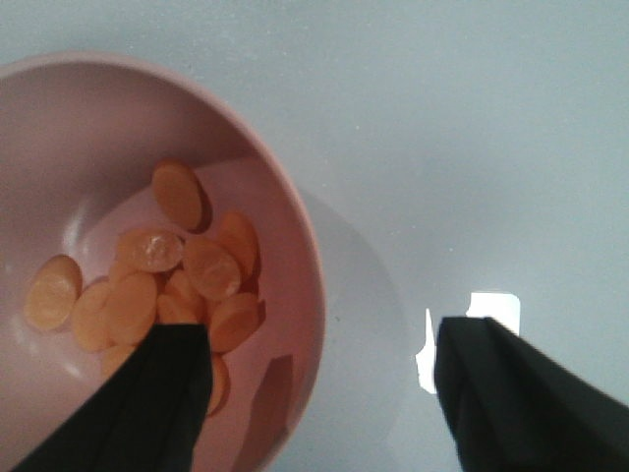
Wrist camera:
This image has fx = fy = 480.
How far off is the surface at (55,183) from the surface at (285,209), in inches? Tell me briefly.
Looks like 3.4 inches.
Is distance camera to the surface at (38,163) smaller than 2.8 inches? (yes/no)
No
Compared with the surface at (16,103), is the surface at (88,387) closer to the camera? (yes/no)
No
